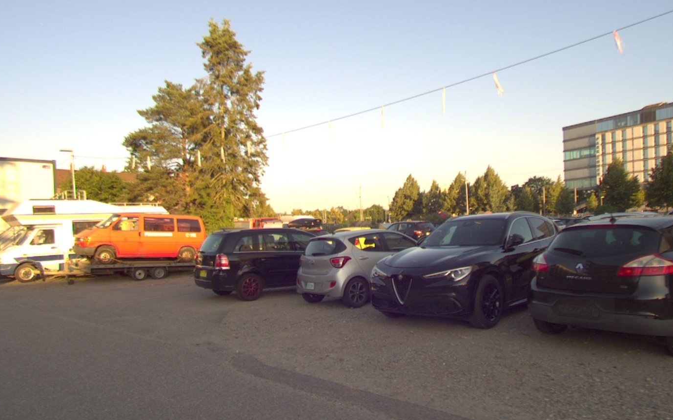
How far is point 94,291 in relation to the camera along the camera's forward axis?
1543 cm

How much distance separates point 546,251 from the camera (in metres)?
5.85

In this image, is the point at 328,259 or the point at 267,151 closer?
the point at 328,259

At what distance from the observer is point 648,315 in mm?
4625

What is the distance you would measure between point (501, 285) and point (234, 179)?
38.9 meters

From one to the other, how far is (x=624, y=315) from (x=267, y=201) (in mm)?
41244

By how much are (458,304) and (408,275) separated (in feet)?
2.53

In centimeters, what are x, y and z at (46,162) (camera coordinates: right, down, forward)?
(-1620, -257, 2793)

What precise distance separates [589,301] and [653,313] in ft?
1.90

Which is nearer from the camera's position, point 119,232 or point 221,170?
point 119,232

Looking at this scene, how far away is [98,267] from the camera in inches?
673

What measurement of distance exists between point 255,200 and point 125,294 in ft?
100

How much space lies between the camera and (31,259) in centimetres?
1834

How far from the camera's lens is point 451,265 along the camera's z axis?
640 centimetres

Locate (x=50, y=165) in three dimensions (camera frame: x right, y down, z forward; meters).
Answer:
(-16.02, -2.37, 28.02)

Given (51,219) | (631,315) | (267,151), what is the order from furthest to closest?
1. (267,151)
2. (51,219)
3. (631,315)

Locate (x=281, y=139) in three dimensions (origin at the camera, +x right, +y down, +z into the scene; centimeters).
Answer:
(-158, -199, 1440)

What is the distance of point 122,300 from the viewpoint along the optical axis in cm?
1254

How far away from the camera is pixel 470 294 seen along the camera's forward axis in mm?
6175

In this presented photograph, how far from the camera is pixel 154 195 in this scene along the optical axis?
46.5 meters

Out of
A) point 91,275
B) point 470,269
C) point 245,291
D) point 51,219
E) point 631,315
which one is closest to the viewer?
point 631,315

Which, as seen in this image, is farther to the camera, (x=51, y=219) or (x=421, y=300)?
(x=51, y=219)

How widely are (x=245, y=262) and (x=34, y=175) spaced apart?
2210 cm
